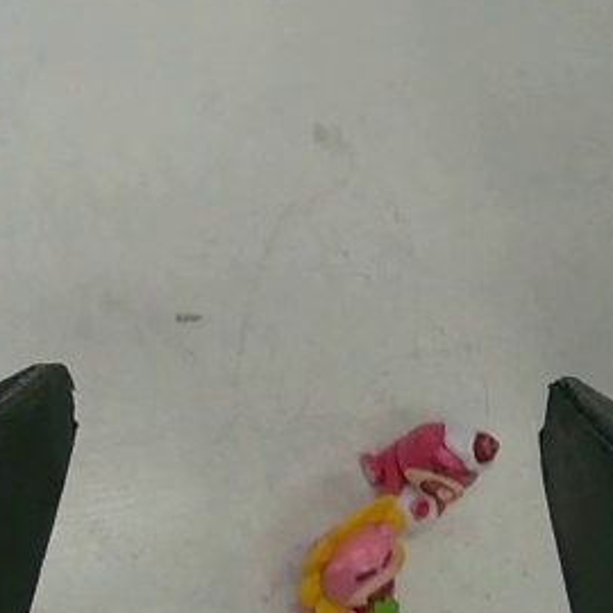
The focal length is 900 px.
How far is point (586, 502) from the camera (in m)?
0.122
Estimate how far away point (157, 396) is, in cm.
40.5
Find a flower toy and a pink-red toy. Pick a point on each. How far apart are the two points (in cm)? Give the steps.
Flower toy: pixel (350, 568), depth ≈ 35.4 cm
Pink-red toy: pixel (437, 462), depth ≈ 38.2 cm
Difference in the image plane ≈ 5.3 cm
Depth difference = 38.2 - 35.4 = 2.8 cm
Straight-line distance = sqrt(difference in the image plane^2 + depth difference^2) = sqrt(5.3^2 + 2.8^2) = 6.0 cm
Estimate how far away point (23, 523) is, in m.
0.129
